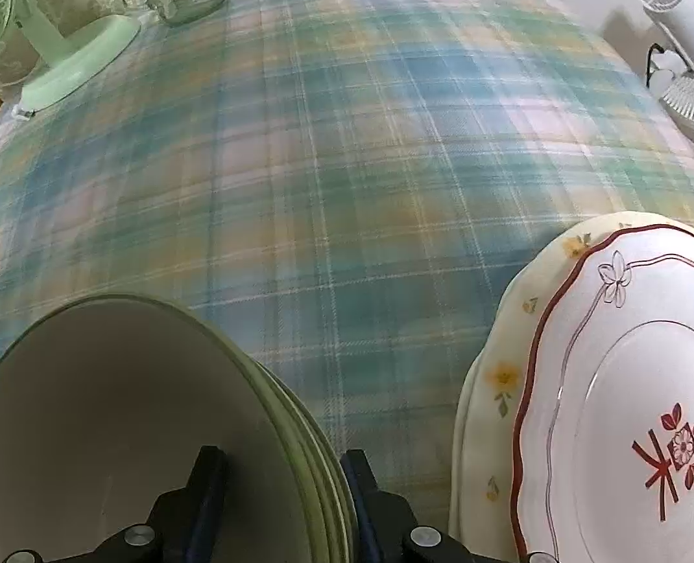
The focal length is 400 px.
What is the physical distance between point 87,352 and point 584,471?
17.4 cm

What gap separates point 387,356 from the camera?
0.168 meters

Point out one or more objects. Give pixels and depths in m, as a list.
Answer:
- plaid-clothed worktop (317, 162): 0.220 m

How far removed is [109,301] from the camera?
0.288 feet

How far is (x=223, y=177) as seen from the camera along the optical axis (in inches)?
8.81

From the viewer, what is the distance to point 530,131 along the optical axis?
22.0cm

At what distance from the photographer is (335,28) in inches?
11.42

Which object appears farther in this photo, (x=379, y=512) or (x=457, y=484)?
(x=457, y=484)

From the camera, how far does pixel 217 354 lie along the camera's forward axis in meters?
0.075

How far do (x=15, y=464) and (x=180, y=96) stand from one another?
278 millimetres

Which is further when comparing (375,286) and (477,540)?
(375,286)

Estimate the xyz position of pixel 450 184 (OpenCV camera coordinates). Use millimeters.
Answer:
(56, -53, 205)

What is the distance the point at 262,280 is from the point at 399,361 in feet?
0.249

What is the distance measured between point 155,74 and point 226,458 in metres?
0.341

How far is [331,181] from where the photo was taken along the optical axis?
21.3 cm

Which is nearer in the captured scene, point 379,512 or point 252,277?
point 379,512

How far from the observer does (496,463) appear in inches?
4.24

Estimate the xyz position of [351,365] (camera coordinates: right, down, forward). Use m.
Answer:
(0.002, 0.035, 0.168)
